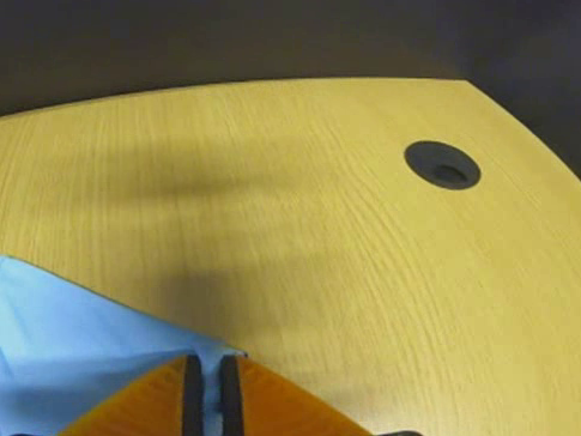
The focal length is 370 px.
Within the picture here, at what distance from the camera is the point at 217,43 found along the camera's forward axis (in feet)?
0.948

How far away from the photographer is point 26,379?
121mm

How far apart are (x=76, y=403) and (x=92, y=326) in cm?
4.6

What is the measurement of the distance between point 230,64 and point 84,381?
0.315 metres

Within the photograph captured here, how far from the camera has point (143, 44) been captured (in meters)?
0.264

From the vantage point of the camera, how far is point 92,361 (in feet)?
0.450

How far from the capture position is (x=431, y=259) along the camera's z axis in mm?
213

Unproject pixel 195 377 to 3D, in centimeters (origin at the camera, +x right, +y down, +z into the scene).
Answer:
(-3.2, 6.7, 11.9)

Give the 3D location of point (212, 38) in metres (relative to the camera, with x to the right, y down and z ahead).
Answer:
(-0.060, -0.184, 0.283)

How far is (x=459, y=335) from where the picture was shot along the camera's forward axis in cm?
17.8

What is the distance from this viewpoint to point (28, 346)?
0.132 metres

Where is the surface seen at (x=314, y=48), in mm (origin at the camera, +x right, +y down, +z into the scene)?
(34, -190, 324)

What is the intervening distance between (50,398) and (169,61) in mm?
312

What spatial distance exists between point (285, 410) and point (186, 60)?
0.318 metres

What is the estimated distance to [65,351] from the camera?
13.7cm

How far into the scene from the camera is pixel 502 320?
18.7 cm

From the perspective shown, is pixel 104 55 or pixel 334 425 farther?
pixel 104 55

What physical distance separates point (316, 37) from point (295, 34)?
0.023 m

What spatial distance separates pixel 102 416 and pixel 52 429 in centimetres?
6.8
